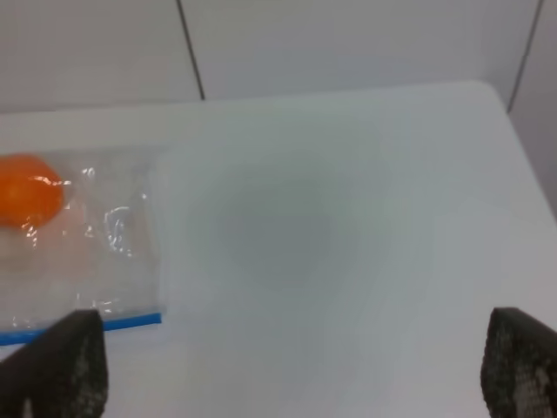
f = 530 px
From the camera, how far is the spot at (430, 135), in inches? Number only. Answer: 23.5
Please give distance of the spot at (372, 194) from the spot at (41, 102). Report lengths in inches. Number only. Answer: 16.3
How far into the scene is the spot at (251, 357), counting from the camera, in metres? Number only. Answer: 0.447
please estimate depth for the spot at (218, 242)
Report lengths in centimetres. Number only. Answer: 52.1
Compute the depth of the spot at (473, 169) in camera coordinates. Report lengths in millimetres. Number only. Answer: 564
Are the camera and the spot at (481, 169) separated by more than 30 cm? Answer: yes
